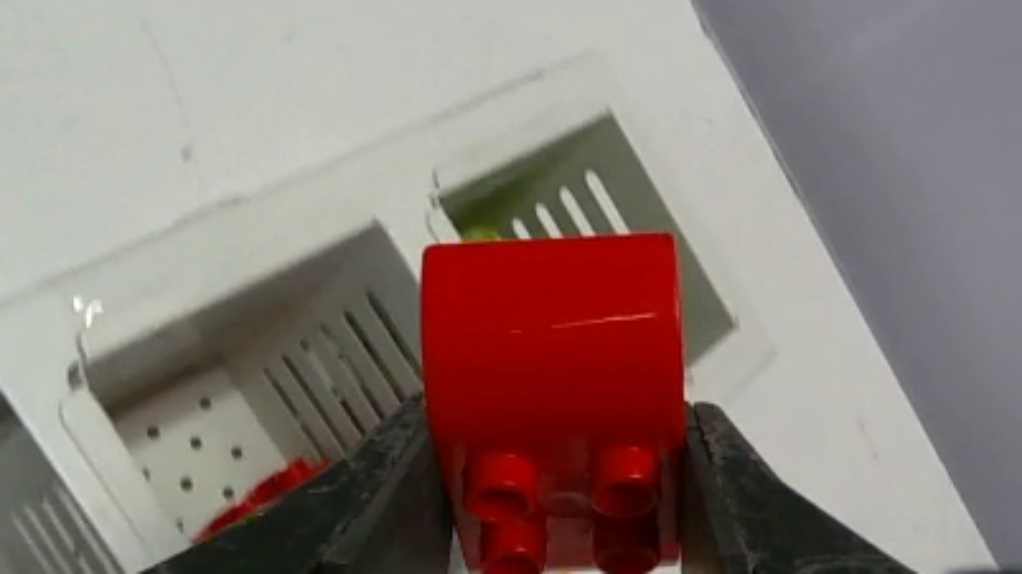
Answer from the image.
The width of the red lego at pixel (x=552, y=336) is 3.3 centimeters.
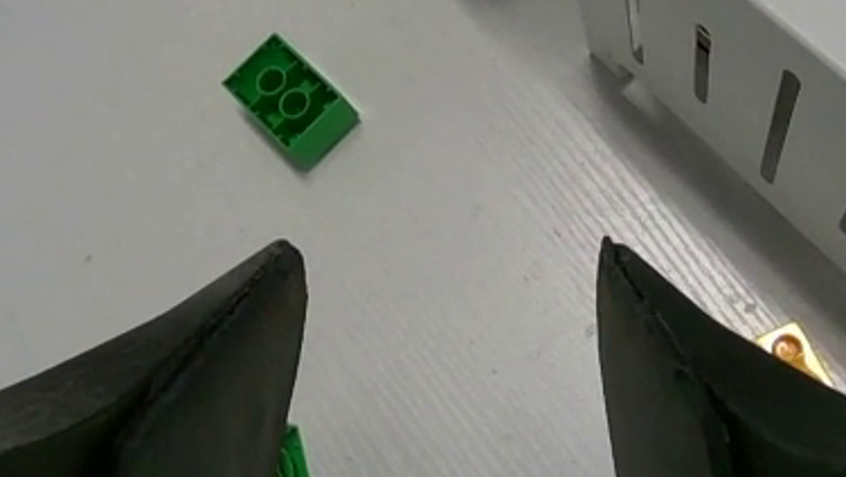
The width of the green lego at pixel (x=289, y=97) is 3.2 centimeters.
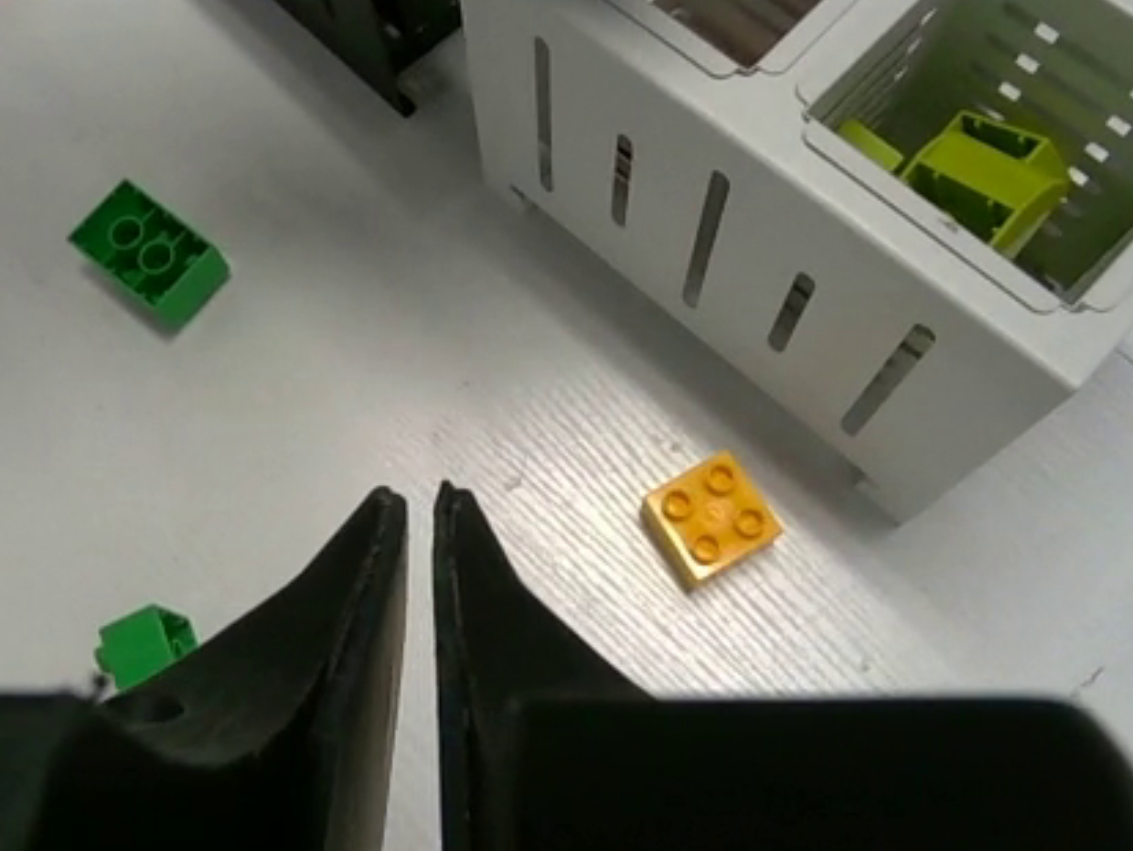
The width of the small green brick at pixel (x=133, y=240) is 3.2 centimeters.
